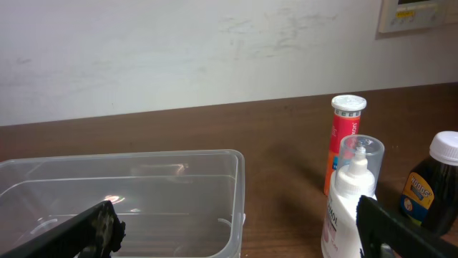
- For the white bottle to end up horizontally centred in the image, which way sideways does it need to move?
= left
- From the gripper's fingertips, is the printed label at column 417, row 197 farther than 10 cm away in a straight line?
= yes
